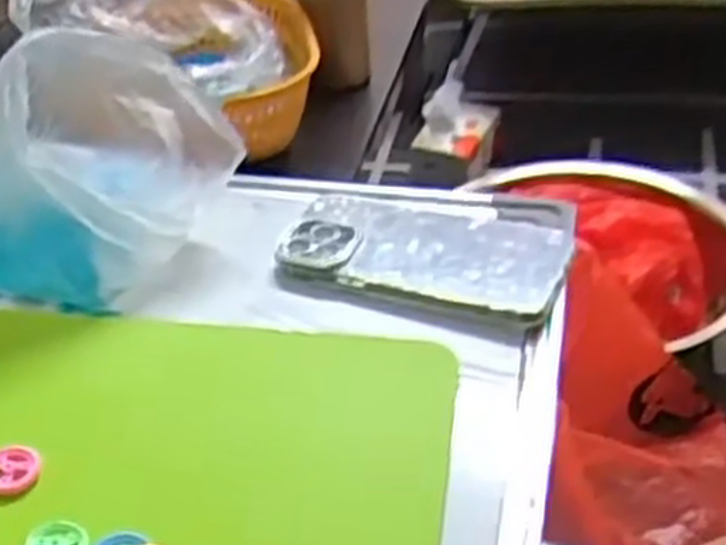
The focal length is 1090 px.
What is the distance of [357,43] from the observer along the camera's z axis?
1.02m

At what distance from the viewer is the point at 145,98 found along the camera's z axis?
673 millimetres

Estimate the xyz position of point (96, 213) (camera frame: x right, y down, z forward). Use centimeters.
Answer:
(-15.4, -3.5, 61.8)

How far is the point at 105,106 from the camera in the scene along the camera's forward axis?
675 millimetres

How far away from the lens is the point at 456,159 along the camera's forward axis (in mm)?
1566

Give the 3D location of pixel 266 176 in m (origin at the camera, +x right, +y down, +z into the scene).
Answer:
(-0.063, -0.062, 0.706)

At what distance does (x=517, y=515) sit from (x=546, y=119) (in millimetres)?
1132

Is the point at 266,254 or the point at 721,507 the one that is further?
the point at 721,507

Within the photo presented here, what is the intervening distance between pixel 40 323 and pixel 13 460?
10.9 centimetres

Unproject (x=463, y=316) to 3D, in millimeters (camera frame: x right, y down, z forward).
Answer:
(54, 24, 616)

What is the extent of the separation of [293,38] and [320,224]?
1.123 feet

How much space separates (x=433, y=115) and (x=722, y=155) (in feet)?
1.25

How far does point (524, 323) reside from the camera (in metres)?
0.61

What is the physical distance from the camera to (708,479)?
0.97 metres

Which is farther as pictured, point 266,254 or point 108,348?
point 266,254

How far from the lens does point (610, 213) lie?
1271 mm

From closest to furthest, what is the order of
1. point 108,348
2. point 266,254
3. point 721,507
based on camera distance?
1. point 108,348
2. point 266,254
3. point 721,507

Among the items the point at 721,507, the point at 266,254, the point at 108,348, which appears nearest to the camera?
the point at 108,348

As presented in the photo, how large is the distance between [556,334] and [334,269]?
0.13 metres

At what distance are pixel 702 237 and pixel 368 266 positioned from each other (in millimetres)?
734

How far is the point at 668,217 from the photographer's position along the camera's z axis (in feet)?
4.19

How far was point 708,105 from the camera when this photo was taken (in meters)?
1.60
